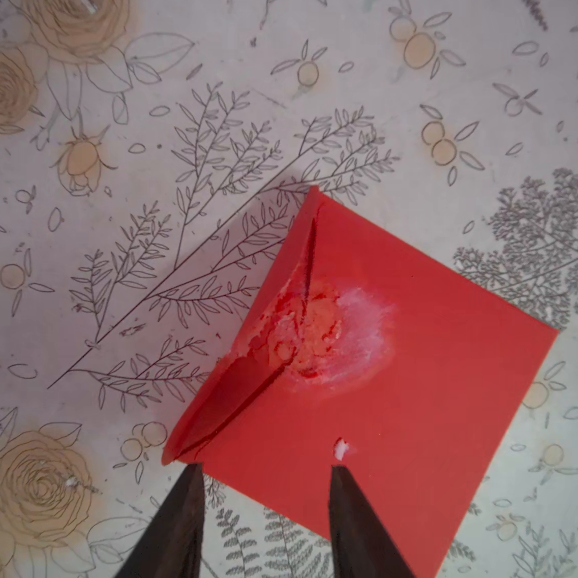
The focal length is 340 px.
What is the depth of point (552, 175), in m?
0.127
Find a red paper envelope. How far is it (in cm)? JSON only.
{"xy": [380, 354], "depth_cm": 12.8}
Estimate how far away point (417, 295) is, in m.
0.127
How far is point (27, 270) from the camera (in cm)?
12.5
